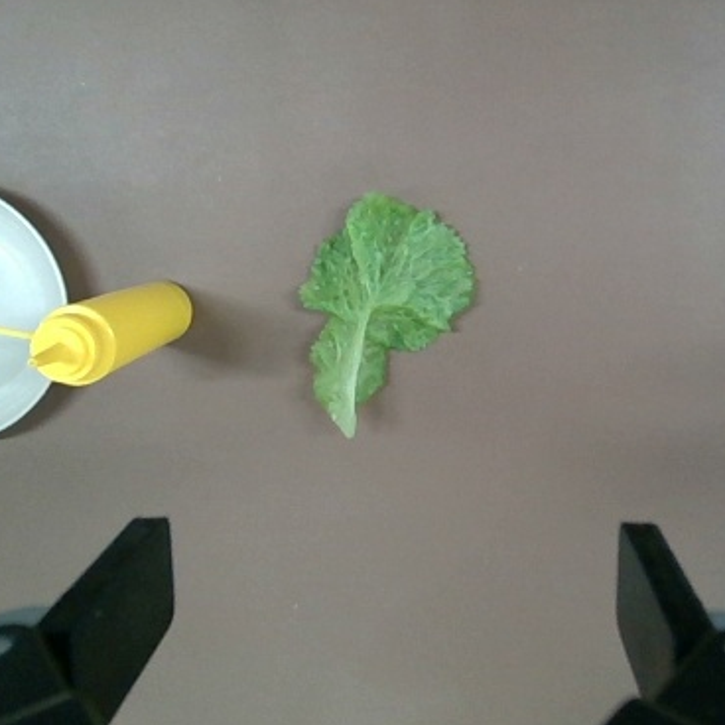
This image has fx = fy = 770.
Q1. Is the yellow bottle located at (85, 339) positioned to the left or right of the gripper in this frame?
A1. left

Q2. Is the lettuce leaf located at (393, 278) positioned to the left or right of the gripper in this frame?
A2. left

Q3. Quick one: depth of the yellow bottle located at (85, 339)?
A3. 42.7 cm

